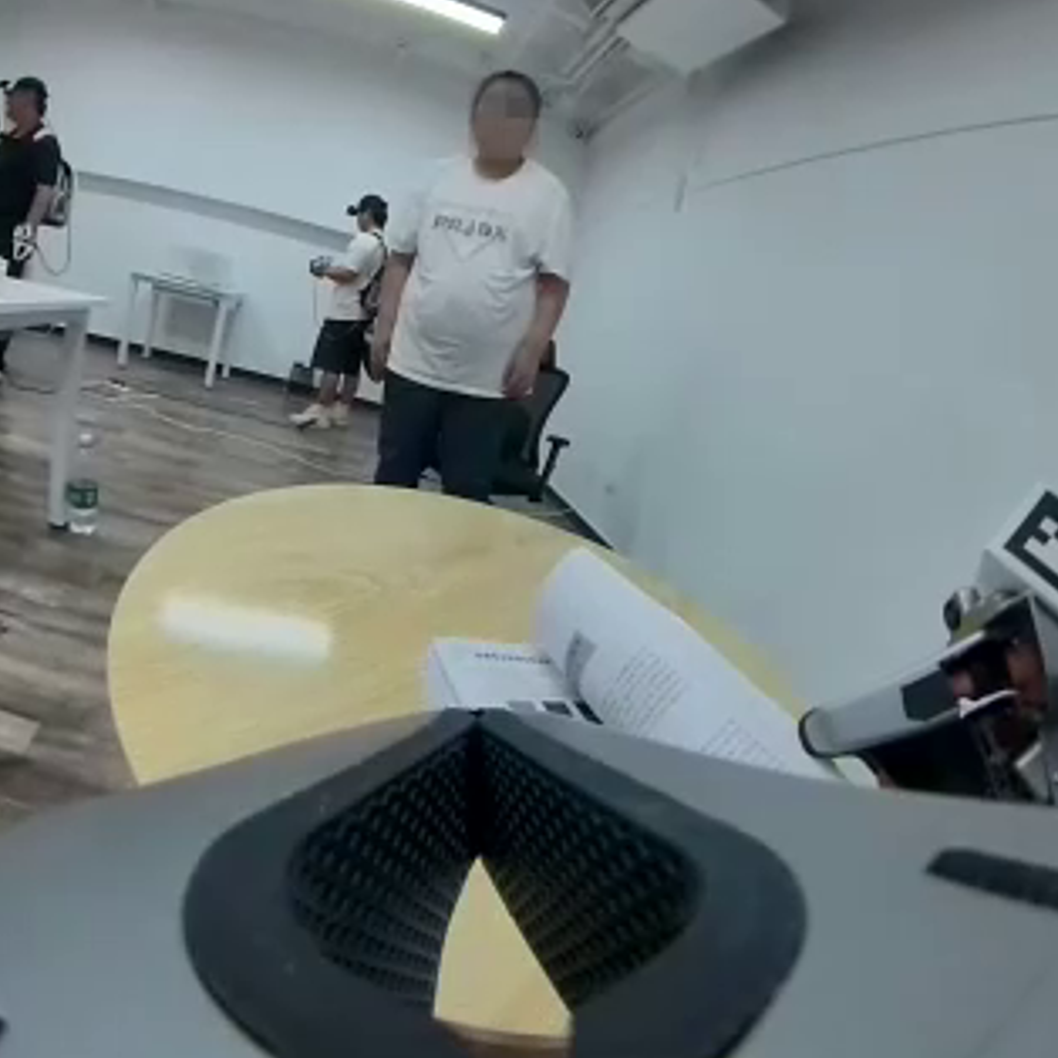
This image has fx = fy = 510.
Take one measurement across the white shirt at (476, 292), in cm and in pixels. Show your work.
Real size ≈ 65.8 cm
Edges: (471, 396), (483, 177)
Size in pixels = √((483 - 471)² + (396 - 177)²) = 219 px
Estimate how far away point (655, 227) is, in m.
2.88
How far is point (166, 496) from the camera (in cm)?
185.7
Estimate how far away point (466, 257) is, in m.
1.38
